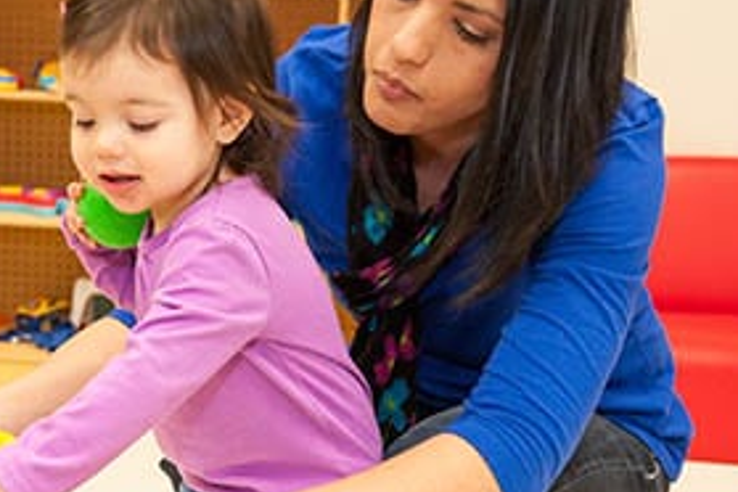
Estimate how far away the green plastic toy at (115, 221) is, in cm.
145.9
